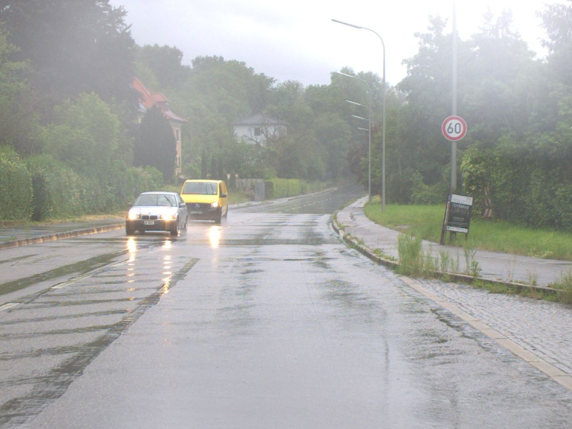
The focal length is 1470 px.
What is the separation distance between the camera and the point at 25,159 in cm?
5085

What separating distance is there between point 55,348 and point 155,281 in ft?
30.6

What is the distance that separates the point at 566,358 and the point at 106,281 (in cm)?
1047

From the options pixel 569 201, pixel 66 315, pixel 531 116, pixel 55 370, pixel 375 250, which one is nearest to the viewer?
pixel 55 370

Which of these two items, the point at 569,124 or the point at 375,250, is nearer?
the point at 375,250

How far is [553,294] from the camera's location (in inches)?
823

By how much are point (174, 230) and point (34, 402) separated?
3724 cm

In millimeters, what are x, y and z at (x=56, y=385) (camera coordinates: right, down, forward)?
(-1685, 1250, 10779)

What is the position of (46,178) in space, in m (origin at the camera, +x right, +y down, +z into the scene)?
(-9.03, -1.34, 55.21)

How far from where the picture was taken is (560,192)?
39.7 meters

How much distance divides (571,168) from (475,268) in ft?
49.5

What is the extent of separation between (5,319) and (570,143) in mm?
24808

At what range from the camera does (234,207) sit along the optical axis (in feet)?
208

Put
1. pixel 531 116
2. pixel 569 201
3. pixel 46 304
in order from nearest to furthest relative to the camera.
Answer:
pixel 46 304, pixel 569 201, pixel 531 116

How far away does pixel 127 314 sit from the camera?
54.7 feet

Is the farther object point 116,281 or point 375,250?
point 375,250

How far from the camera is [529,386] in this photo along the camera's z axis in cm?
1103

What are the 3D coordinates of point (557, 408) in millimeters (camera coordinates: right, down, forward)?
(1835, 1301, 9950)

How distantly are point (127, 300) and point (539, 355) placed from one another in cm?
692

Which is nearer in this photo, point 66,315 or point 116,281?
point 66,315

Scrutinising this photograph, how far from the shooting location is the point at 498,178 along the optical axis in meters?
49.8

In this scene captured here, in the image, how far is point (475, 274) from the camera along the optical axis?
2411cm

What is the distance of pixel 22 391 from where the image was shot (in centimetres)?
1038
